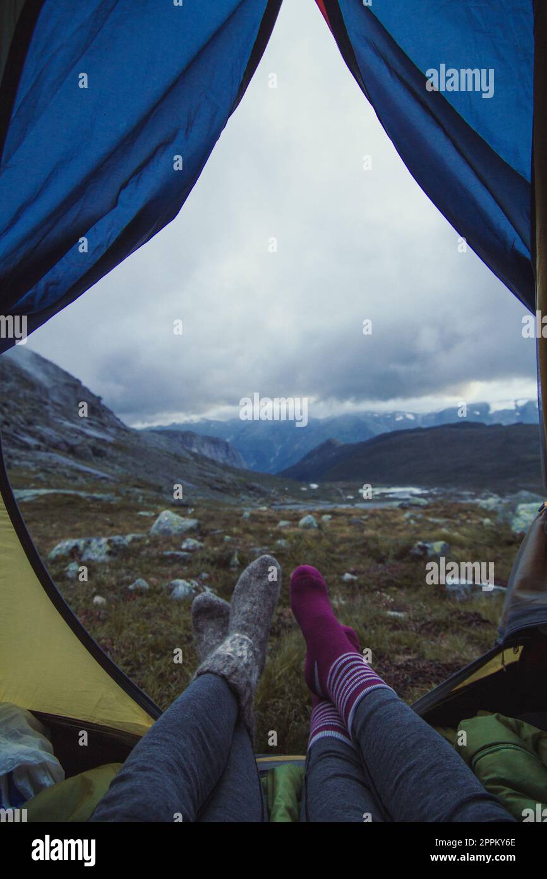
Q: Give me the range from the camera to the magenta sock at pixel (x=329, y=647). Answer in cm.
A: 69.5
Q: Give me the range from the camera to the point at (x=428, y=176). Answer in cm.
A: 62.7
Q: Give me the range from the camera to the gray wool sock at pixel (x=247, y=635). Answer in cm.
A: 77.3
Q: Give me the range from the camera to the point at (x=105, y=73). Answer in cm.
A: 56.6
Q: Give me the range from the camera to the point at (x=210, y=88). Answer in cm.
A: 60.6
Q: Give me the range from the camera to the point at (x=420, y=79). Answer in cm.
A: 58.9
